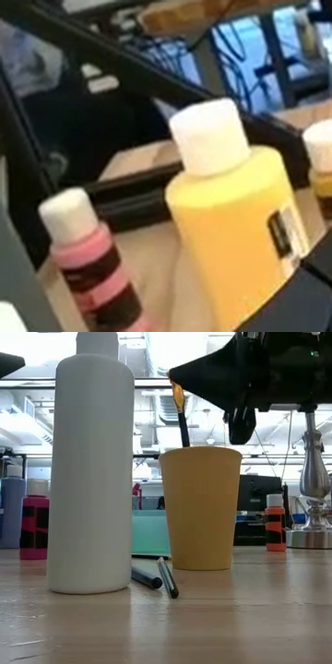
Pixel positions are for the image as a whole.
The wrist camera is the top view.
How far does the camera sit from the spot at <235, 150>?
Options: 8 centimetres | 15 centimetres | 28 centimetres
28 centimetres
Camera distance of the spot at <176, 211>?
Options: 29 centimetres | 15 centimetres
29 centimetres
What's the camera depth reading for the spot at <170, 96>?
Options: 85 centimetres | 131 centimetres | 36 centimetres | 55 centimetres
55 centimetres
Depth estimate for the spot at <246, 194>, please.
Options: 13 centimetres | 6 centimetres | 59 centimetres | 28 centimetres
28 centimetres
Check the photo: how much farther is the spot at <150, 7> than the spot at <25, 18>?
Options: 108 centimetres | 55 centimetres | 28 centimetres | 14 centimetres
108 centimetres
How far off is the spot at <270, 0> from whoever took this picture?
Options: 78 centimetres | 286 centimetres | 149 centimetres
149 centimetres
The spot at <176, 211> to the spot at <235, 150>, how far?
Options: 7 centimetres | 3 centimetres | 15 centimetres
3 centimetres
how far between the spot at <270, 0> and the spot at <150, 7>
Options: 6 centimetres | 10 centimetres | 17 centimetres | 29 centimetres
29 centimetres
